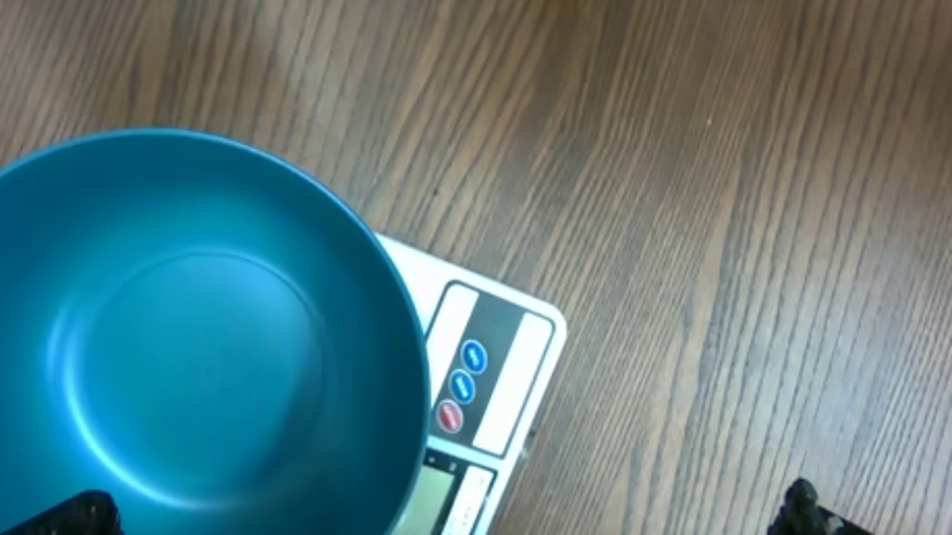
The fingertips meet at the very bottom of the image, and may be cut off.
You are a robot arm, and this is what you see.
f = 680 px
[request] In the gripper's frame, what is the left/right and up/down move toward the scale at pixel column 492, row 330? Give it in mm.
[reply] In the tool frame, pointing the fingers straight at the scale at pixel column 492, row 330 calls for a shift of 16 millimeters to the right and 77 millimeters down.
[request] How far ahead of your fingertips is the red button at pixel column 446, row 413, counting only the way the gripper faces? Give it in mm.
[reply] Roughly 176 millimeters.
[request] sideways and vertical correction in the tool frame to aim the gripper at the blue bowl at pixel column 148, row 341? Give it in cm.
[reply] Aligning the claw with the blue bowl at pixel column 148, row 341 in the gripper frame takes 12.2 centimeters to the left and 6.2 centimeters down.
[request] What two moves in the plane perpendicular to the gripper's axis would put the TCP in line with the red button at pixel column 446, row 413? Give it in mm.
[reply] The gripper should go 4 millimeters to the left and 109 millimeters down.
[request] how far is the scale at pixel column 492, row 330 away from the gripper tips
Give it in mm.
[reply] About 209 millimeters straight-line.
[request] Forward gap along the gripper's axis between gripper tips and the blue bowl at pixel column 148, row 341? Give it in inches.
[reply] Something like 6.3 inches.
